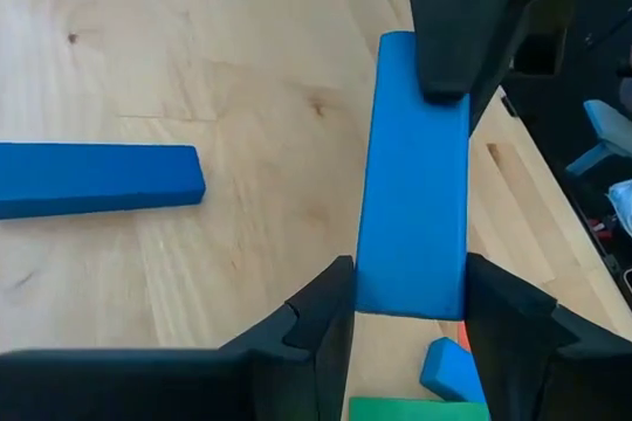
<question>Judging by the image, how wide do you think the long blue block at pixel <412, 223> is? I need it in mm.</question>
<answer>Approx. 28 mm.</answer>
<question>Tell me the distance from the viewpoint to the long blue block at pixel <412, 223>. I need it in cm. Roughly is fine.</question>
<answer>Approx. 10 cm.</answer>
